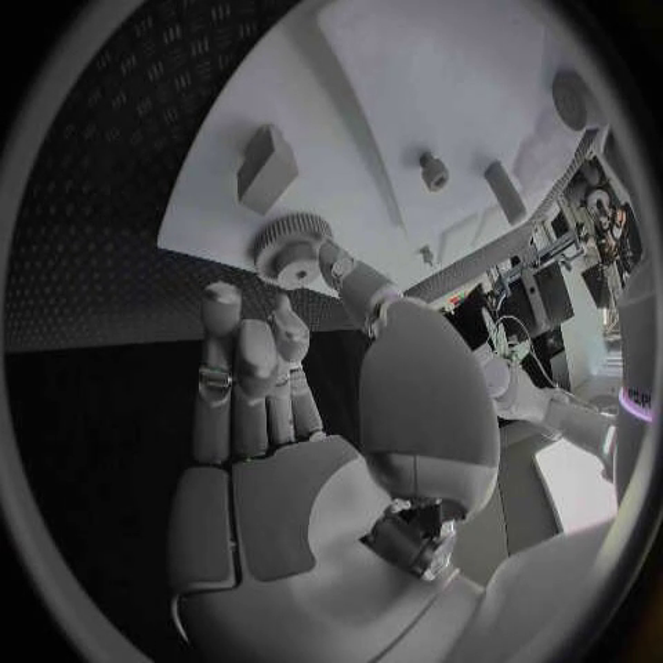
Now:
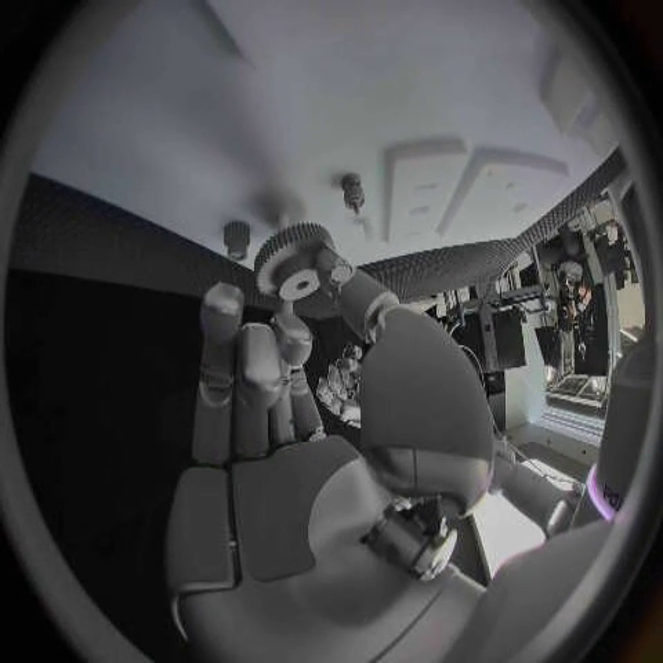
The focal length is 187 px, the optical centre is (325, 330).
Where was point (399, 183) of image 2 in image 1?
[449, 242]
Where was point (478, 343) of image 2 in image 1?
[526, 308]
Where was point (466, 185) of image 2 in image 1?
[483, 226]
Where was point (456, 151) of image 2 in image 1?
[475, 219]
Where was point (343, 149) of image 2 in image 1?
[424, 240]
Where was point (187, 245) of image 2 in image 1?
[327, 299]
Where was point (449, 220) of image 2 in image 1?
[477, 241]
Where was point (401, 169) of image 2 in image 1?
[450, 238]
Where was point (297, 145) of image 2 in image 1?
[406, 245]
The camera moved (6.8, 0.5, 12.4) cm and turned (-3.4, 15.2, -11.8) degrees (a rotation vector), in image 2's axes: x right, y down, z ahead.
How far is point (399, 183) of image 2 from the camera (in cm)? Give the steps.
Match in image 1: (449, 242)
Lens distortion: too large to triangulate
Estimated depth ≈ 10.4 cm
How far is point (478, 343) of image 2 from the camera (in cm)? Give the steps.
Match in image 1: (526, 308)
Lens distortion: too large to triangulate
Estimated depth ≈ 92.5 cm
